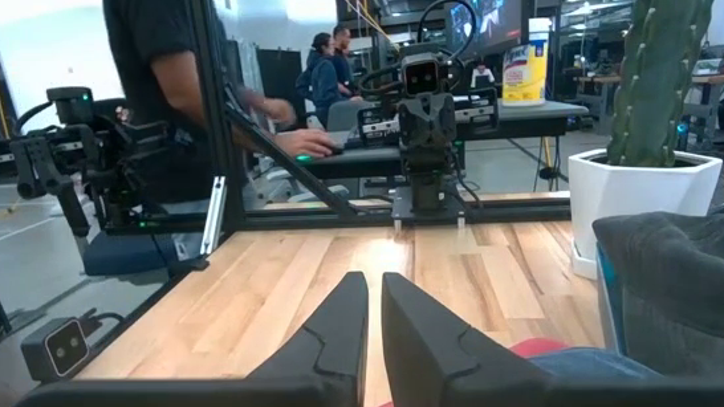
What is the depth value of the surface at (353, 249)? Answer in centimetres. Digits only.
67.5

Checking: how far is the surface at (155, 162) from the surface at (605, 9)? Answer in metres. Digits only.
5.350

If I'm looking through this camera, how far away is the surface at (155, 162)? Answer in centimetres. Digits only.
90.4

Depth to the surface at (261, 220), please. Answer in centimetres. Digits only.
80.9

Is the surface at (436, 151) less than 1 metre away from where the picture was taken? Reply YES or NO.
YES.

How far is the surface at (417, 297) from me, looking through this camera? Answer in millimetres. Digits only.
89

